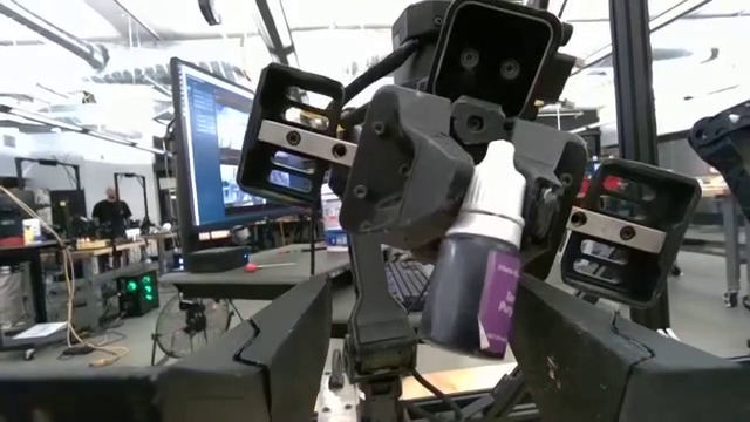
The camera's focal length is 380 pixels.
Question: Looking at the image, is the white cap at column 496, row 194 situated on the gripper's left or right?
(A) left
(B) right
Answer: B

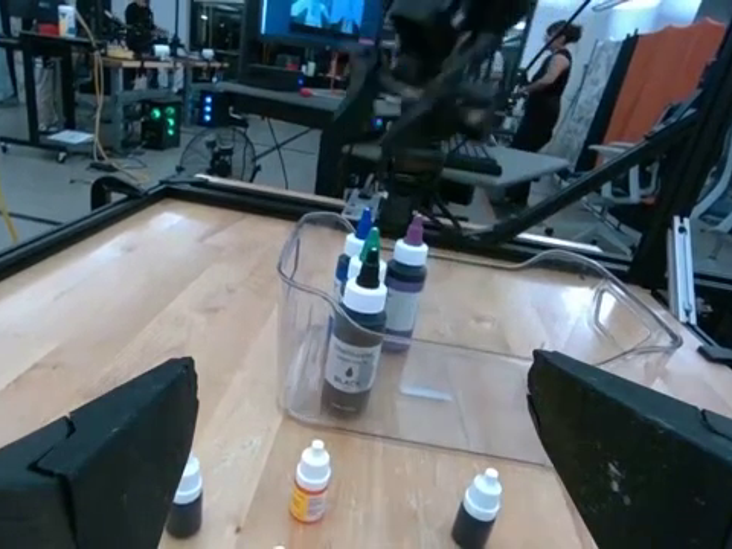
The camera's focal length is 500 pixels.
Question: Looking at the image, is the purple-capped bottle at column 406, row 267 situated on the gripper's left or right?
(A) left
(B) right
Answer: B

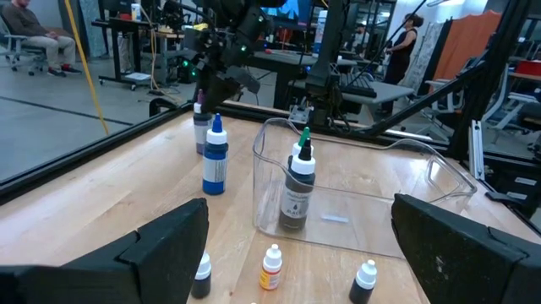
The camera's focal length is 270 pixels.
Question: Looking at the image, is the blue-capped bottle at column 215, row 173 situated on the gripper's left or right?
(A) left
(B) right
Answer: A

